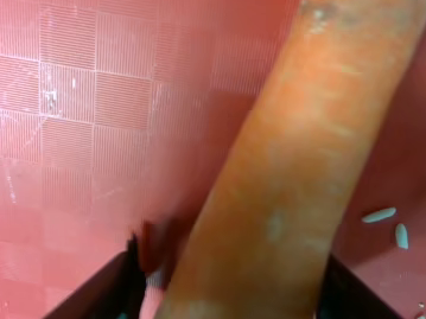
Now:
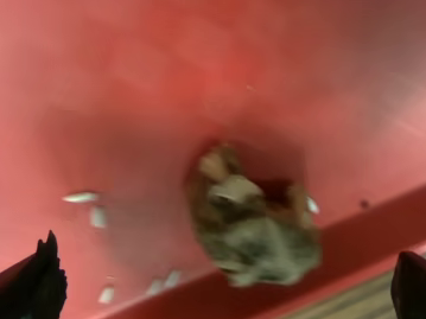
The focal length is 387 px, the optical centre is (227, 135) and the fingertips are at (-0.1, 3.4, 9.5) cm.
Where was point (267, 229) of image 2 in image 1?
out of view
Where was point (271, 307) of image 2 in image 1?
out of view
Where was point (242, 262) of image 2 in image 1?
out of view
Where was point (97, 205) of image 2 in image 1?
[402, 222]
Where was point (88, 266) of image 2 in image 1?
[395, 294]
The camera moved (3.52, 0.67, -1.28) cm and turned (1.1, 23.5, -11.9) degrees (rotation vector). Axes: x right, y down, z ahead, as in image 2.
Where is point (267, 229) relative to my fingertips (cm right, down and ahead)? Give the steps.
Match in image 1: out of view, so can't triangulate
Depth by eye ≈ 10.3 cm
Right of the camera = (x − centre x) × depth / focal length = (267 − 227) × 10.3 / 387 = 1.1 cm
Down from the camera = (y − centre y) × depth / focal length = (229 − 135) × 10.3 / 387 = 2.5 cm
From the fingertips = (right, down, depth) − fingertips = (1.1, 2.5, 10.3) − (-0.1, 3.4, 9.5) = (1.2, -0.9, 0.8) cm
Is that point where the fingertips would close? maybe
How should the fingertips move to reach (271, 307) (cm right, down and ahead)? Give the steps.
Match in image 1: out of view, so can't triangulate
Depth by eye ≈ 12.2 cm
Right of the camera = (x − centre x) × depth / focal length = (271 − 227) × 12.2 / 387 = 1.4 cm
Down from the camera = (y − centre y) × depth / focal length = (307 − 135) × 12.2 / 387 = 5.4 cm
From the fingertips = (right, down, depth) − fingertips = (1.4, 5.4, 12.2) − (-0.1, 3.4, 9.5) = (1.5, 2.0, 2.7) cm
Is that point where the fingertips would close? no
